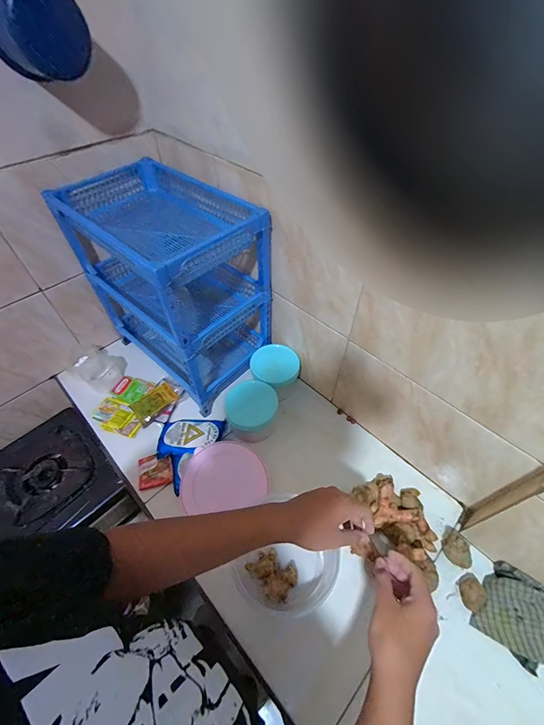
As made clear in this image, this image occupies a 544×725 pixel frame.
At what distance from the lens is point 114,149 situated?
2.433ft

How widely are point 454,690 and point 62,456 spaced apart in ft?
3.183

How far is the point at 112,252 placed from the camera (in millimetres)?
812

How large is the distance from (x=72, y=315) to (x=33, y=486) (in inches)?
17.89

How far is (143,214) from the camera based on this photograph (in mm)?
789

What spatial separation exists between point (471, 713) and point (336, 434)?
1.673ft

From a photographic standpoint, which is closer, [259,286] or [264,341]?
[259,286]

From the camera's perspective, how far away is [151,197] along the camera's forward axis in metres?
0.792

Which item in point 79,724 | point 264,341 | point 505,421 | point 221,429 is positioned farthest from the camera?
point 264,341

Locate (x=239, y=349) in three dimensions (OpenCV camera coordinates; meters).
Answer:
(-0.094, -0.038, 0.916)

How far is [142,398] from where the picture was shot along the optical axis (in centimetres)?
82.5

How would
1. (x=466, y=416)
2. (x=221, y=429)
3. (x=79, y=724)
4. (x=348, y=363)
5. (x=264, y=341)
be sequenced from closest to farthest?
1. (x=79, y=724)
2. (x=466, y=416)
3. (x=348, y=363)
4. (x=221, y=429)
5. (x=264, y=341)

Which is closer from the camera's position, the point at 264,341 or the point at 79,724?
the point at 79,724

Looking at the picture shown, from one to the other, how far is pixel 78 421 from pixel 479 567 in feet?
3.394

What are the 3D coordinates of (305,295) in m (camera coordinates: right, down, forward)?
(0.072, -0.143, 0.673)

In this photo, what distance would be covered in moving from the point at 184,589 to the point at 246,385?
430 mm

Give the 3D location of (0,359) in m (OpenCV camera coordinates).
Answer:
(-0.680, -0.008, 0.789)

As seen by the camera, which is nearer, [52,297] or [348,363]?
[348,363]

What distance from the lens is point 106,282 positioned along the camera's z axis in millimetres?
857

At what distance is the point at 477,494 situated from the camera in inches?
25.55

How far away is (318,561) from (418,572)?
0.780 feet

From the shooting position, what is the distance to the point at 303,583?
61.3cm

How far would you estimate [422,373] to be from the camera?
1.865 ft
